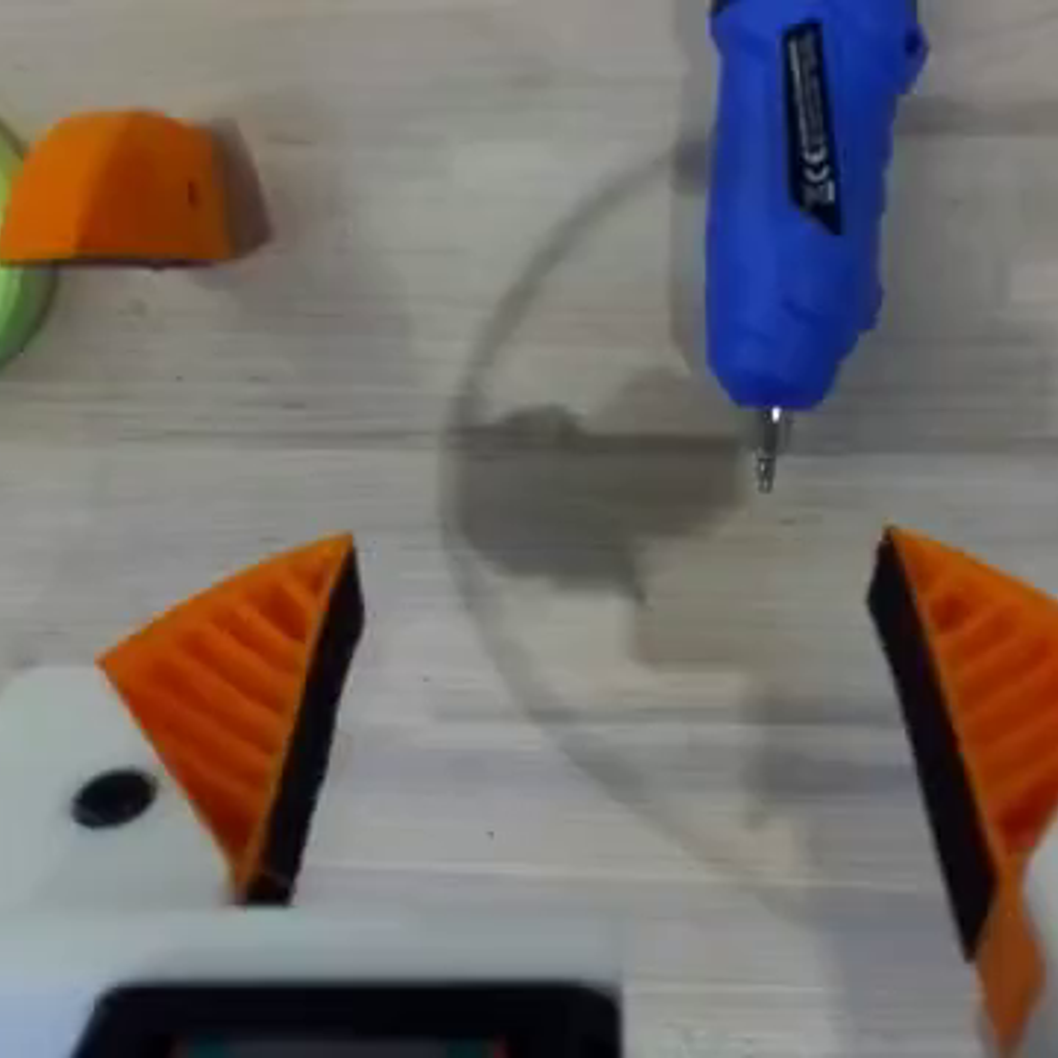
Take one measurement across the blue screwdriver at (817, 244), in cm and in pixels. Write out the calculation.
True size: about 4.5 cm
Endpoints: (706, 241), (879, 246)
Apparent size = sqrt((879 - 706)^2 + (246 - 241)^2) = 173 px
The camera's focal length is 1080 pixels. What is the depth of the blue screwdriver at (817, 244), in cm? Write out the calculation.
Depth = focal length * true size / apparent size = 1080 * 4.5 / 173 = 28.1 cm
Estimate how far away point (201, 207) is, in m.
0.301
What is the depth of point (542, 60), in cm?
30.8
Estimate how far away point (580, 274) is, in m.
0.320
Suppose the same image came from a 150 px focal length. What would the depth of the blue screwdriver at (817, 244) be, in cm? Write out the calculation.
Depth = focal length * true size / apparent size = 150 * 4.5 / 173 = 3.9 cm
